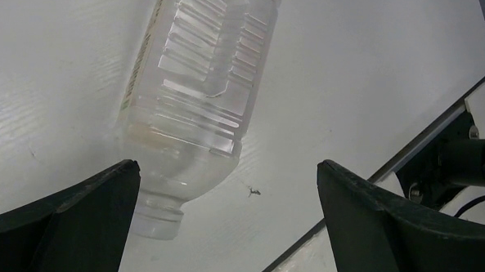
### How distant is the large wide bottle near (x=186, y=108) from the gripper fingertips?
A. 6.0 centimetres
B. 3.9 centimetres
A. 6.0 centimetres

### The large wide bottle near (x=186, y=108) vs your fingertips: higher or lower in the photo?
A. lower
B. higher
B. higher

